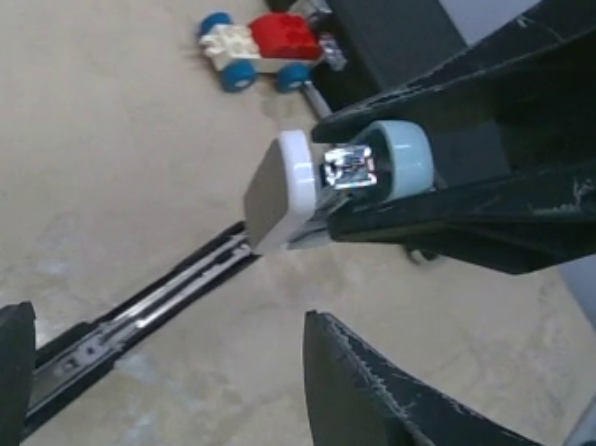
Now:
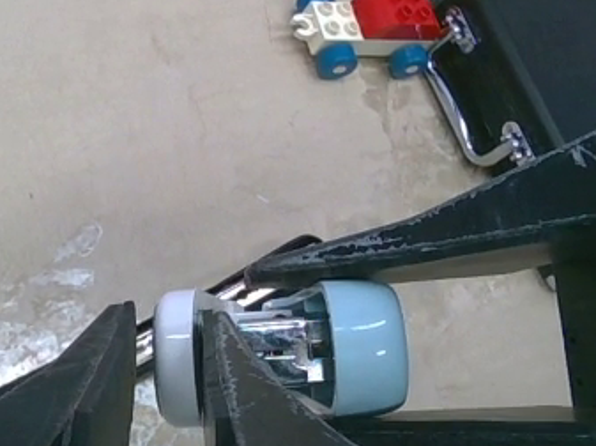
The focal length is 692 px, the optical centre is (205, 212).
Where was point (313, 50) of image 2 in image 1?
[220, 66]
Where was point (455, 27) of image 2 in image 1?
[327, 49]
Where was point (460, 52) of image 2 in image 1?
[331, 70]
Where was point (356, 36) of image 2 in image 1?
[255, 55]
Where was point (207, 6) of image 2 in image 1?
[127, 26]
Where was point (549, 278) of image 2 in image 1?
[413, 253]
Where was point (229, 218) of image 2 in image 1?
[172, 211]
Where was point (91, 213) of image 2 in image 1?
[58, 209]
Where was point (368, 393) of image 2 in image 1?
moved
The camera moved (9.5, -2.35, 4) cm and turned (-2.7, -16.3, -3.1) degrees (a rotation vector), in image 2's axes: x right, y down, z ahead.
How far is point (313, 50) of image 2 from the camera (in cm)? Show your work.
In image 1: (220, 66)
Lens distortion: small
Corrected for the turn = (220, 66) rotated by (2.7, 16.3, 3.1) degrees = (435, 30)
Parallax in x = 435 - 313 = 122 px
Pixels from centre = 435 - 205 = 230 px
Depth = (focal length * move right - pixels from centre * move ahead) / parallax = (692 * 9.5 - 230 * 4) / 122 = (6574 - 920) / 122 = 5654 / 122 = 46.3 cm
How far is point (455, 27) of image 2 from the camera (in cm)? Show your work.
In image 1: (327, 49)
Lens distortion: small
Corrected for the turn = (327, 49) rotated by (2.7, 16.3, 3.1) degrees = (561, 9)
Parallax in x = 561 - 455 = 106 px
Pixels from centre = 561 - 205 = 356 px
Depth = (focal length * move right - pixels from centre * move ahead) / parallax = (692 * 9.5 - 356 * 4) / 106 = (6574 - 1424) / 106 = 5150 / 106 = 48.6 cm
